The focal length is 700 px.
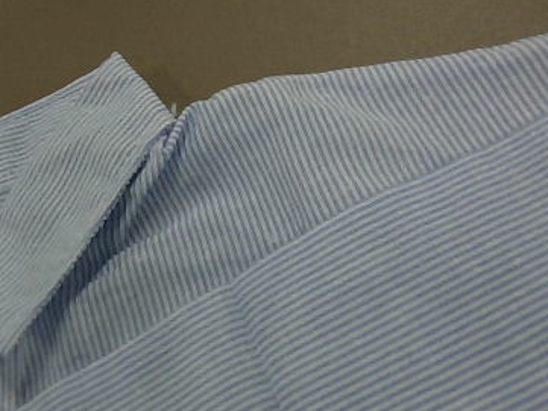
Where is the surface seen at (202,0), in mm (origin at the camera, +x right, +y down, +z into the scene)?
(-29, -84, 289)

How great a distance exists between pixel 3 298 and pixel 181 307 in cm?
6.1

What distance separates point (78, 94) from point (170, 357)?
4.68 inches

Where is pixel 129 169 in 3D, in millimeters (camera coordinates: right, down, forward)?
(-50, -13, 240)

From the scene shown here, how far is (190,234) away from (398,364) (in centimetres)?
8.1

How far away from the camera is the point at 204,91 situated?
26.7cm

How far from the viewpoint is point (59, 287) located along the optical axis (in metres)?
0.23

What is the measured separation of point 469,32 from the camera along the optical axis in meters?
0.25

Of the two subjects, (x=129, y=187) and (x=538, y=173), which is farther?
(x=129, y=187)

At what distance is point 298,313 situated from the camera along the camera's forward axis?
208 mm

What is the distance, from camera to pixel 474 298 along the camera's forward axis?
0.20m

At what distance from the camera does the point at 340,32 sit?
10.32 inches

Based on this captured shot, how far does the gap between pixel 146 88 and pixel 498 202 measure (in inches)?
5.15

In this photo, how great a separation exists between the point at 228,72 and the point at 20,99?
93 millimetres

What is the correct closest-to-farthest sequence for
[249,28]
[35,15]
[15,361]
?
[15,361], [249,28], [35,15]

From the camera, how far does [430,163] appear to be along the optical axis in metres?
0.22

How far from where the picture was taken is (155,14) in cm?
29.2

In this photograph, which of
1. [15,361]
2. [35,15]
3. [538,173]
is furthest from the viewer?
[35,15]

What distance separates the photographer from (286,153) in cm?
23.5

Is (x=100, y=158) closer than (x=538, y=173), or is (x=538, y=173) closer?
(x=538, y=173)

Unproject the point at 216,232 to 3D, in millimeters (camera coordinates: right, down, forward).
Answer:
(-19, 9, 232)

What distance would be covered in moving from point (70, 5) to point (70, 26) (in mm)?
13
